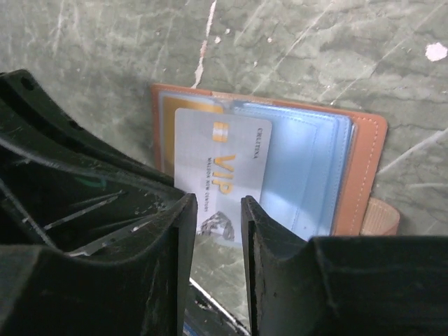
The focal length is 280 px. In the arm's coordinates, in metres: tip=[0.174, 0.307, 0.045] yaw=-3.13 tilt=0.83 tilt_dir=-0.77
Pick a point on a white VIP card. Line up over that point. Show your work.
White VIP card: at (217, 164)
Spot straight below the gripper: (245, 185)
Gap right in the picture ≈ -0.017 m
Gap up in the picture ≈ 0.011 m
Picture right, in the arm's axes = (cos(yaw), sin(yaw)) = (cos(-3.13), sin(-3.13)) = (-1.000, -0.012)
Picture up, in the arm's axes = (-sin(yaw), cos(yaw)) = (0.012, -1.000)
Move = gap right × picture right + gap up × picture up = -0.017 × (-1.000, -0.012) + 0.011 × (0.012, -1.000) = (0.017, -0.011) m
New position = tip + move = (0.174, 0.307) + (0.017, -0.011) = (0.191, 0.296) m
Distance to move = √(0.017² + (-0.011)²) = 0.02025 m
Lined up before the move (within 0.02 m)? 0.02025 ≥ 0.02, so no
